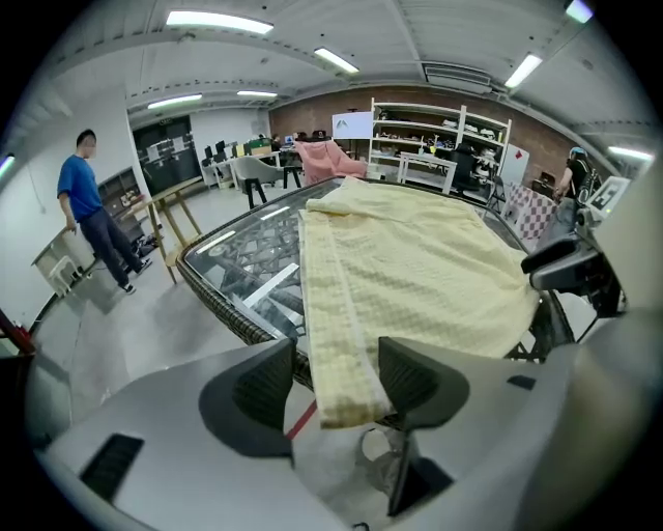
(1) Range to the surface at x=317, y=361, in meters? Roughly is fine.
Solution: around 0.09 m
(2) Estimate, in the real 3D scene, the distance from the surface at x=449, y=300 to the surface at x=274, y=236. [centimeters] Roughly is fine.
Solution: around 27 cm
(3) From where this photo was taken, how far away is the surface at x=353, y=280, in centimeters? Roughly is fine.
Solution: around 16 cm
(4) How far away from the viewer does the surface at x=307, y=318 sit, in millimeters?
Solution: around 126 mm
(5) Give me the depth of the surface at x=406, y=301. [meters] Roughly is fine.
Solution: around 0.14 m
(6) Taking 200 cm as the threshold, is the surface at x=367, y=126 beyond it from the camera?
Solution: yes
